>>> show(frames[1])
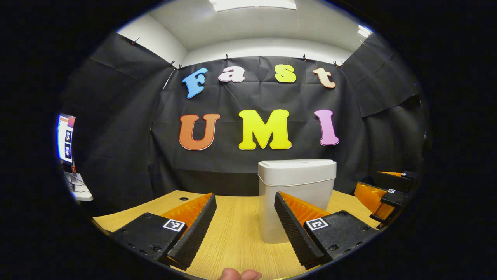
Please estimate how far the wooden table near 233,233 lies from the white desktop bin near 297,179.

~315 millimetres.

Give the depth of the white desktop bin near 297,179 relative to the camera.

~230 millimetres.

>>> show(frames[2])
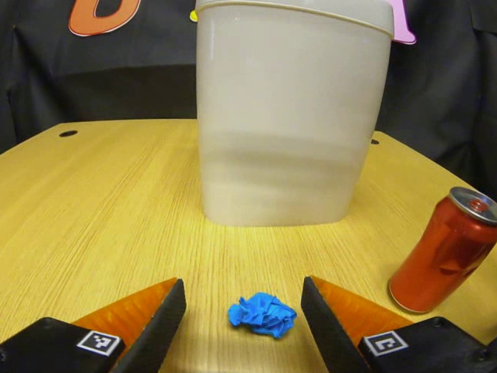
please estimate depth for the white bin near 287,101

~190 millimetres.

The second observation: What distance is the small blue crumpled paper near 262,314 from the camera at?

~146 millimetres.

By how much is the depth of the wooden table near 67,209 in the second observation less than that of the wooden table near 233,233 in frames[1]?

61 millimetres.

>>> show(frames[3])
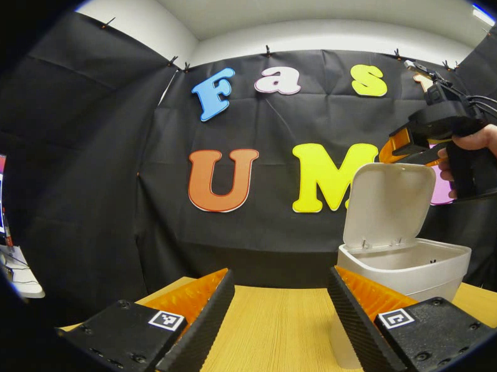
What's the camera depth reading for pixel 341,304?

~97 millimetres.

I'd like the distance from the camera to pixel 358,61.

~714 millimetres.

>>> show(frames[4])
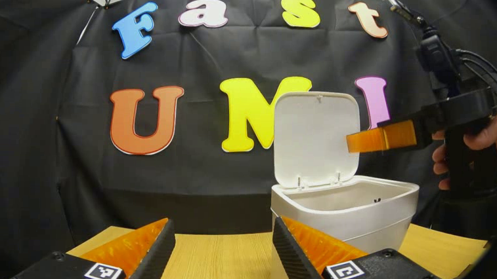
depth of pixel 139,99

~692 millimetres.

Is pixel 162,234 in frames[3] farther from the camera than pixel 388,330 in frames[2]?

Yes.

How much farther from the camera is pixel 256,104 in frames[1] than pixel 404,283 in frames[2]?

652 millimetres.

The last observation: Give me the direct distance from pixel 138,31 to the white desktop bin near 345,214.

~977 millimetres.

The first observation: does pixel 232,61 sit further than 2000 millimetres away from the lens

No.

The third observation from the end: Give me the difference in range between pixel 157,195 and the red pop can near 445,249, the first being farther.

~179 millimetres.

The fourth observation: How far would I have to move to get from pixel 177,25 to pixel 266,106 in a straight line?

~542 millimetres.

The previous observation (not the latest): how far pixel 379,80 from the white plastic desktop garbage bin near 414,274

~993 millimetres.

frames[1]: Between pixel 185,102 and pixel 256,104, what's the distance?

~538 millimetres.

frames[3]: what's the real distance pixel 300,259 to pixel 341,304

~609 millimetres.

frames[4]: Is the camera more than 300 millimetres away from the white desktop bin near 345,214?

No.

